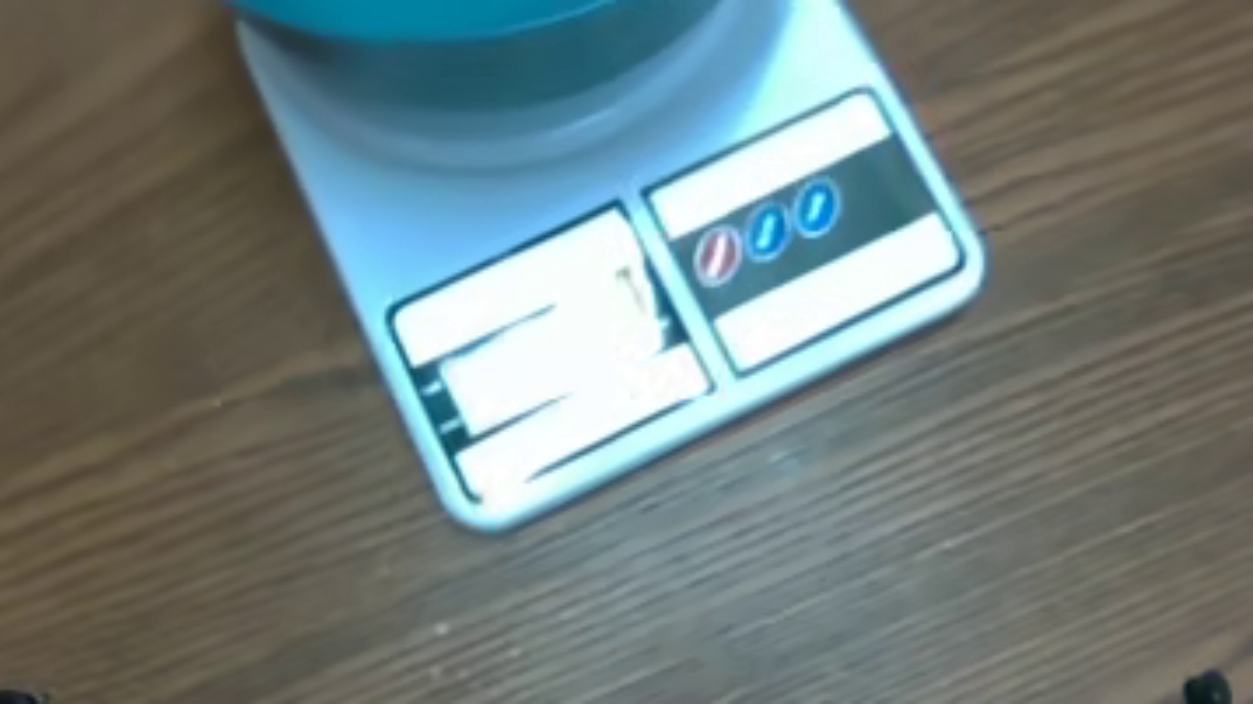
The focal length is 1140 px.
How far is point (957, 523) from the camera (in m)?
0.29
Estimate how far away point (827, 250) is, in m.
0.29
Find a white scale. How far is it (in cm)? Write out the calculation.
Position in the image: (628, 253)
Endpoints: (348, 290), (871, 52)
Apparent size = √((871 - 348)² + (290 - 52)²) = 575 px
Actual size ≈ 15.1 cm
Depth = focal length × actual size / apparent size = 1140 × 15.1 / 575 = 29.9 cm
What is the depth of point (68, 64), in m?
0.34
